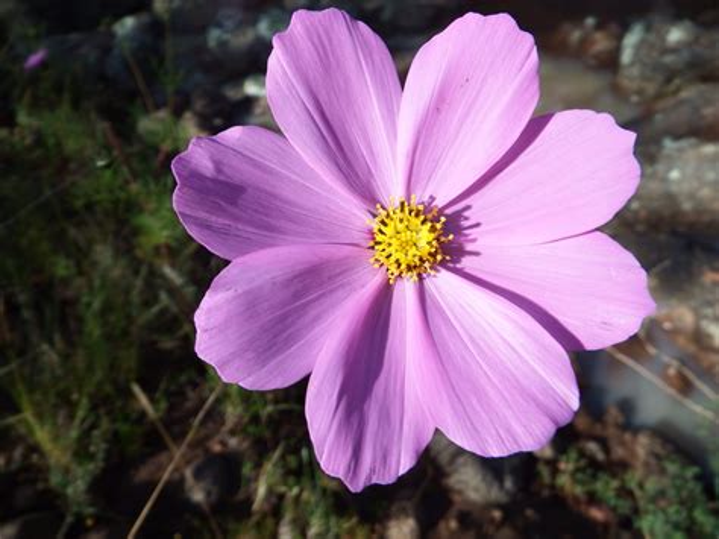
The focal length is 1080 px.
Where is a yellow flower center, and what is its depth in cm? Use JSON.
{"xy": [408, 239], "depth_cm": 16.6}
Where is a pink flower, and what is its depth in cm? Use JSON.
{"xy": [414, 260], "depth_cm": 16.9}
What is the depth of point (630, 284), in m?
0.155
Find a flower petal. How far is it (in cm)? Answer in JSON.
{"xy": [370, 389], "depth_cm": 15.7}
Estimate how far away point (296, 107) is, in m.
0.158
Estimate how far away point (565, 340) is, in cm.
16.0
